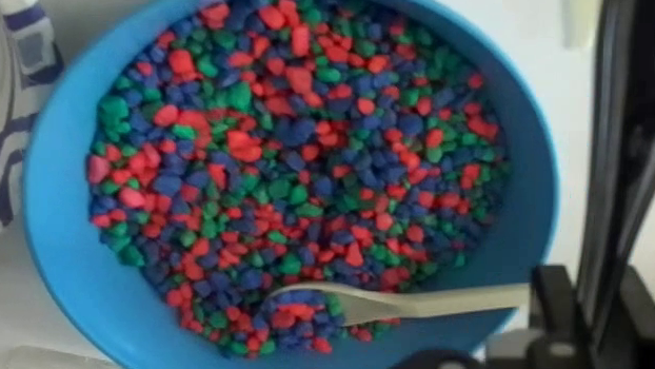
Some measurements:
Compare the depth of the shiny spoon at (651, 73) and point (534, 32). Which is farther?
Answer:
Point (534, 32)
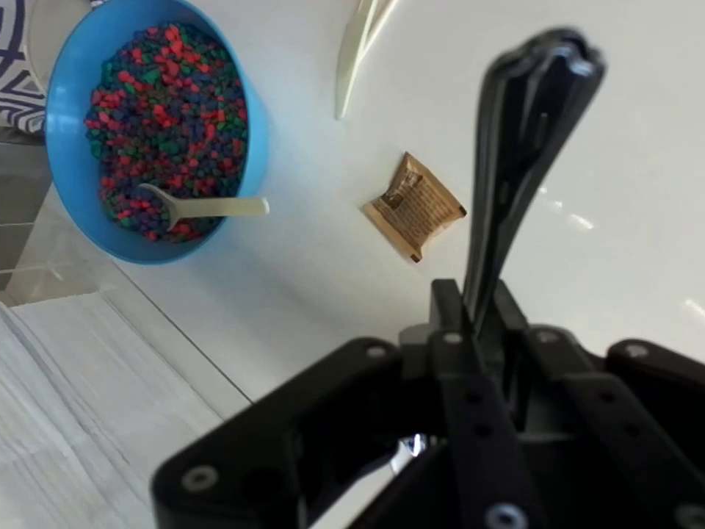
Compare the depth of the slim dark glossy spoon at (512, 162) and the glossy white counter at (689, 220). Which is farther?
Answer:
The glossy white counter
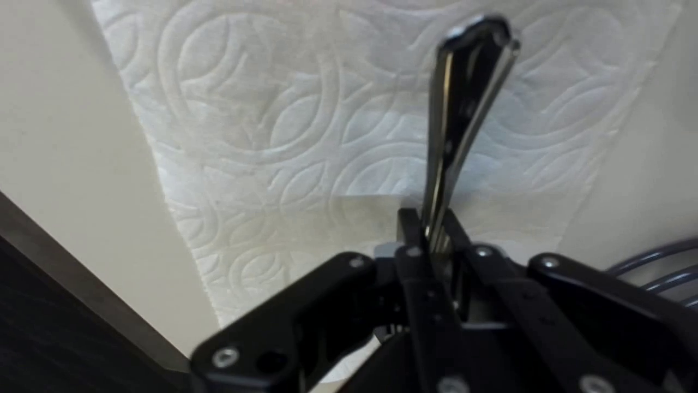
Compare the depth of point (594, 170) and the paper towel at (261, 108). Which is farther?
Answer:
Point (594, 170)
